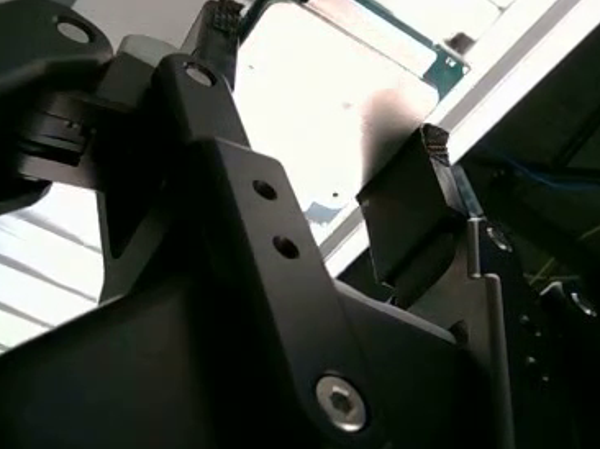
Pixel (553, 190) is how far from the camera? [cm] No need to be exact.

The camera is 137 cm from pixel (553, 190).

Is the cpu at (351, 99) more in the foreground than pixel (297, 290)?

No.

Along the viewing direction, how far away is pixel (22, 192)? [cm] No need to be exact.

Roughly 11 cm.

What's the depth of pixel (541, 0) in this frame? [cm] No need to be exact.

Roughly 27 cm from the viewpoint.

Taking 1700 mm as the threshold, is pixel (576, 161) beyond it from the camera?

No.

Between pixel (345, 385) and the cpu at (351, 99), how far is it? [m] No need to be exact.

It comes to 0.09 m.

